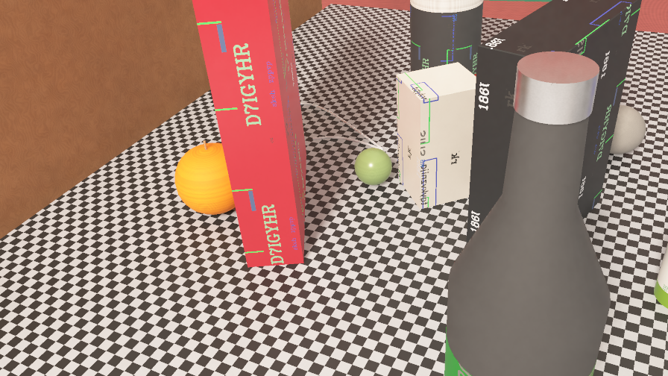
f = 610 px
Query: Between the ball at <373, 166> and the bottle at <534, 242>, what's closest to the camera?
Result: bottle
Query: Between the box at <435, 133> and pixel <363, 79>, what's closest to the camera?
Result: box at <435, 133>
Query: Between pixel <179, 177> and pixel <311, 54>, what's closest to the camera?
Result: pixel <179, 177>
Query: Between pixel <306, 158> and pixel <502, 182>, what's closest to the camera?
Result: pixel <502, 182>
